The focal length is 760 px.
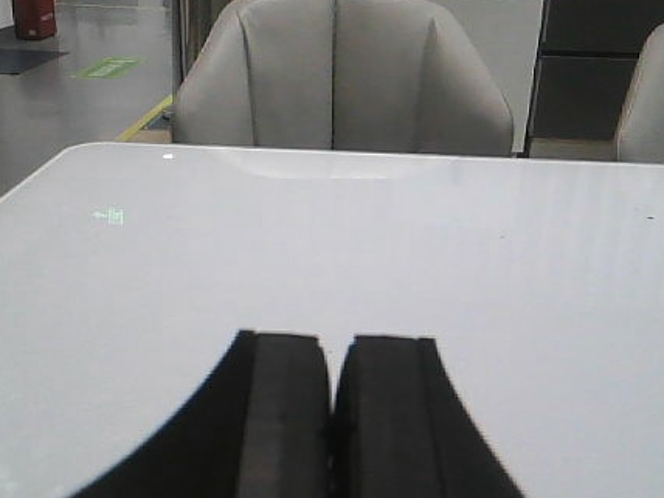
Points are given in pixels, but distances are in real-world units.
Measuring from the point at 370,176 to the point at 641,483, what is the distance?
50.3 centimetres

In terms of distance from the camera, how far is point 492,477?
0.09 metres

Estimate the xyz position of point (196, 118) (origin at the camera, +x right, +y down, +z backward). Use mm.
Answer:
(-188, -181, -1050)

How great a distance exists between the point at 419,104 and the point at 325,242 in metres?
0.54

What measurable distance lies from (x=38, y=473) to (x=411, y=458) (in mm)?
346

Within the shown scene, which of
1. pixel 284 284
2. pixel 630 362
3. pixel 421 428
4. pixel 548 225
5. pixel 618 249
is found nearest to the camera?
pixel 421 428

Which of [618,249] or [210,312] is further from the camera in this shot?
[618,249]

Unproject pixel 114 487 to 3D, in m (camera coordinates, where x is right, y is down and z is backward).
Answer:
(-0.022, 0.024, -0.077)

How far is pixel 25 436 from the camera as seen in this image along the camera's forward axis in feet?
1.35

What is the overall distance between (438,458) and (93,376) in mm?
411

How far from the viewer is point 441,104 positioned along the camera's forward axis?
1112 mm

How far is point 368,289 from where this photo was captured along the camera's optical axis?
22.80 inches

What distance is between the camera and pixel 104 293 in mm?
564

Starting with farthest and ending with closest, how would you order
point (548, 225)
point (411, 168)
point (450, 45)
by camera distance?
point (450, 45) > point (411, 168) > point (548, 225)

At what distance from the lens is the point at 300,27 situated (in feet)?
3.74

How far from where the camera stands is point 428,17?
3.745 ft

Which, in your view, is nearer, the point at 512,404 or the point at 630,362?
the point at 512,404

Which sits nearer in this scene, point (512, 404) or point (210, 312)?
point (512, 404)

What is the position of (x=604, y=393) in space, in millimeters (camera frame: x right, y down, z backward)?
(163, 86, -460)

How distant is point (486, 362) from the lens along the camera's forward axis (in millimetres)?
488

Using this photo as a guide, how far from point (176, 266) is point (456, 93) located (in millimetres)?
624

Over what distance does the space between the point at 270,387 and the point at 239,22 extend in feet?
3.58

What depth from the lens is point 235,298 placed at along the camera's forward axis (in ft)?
1.84
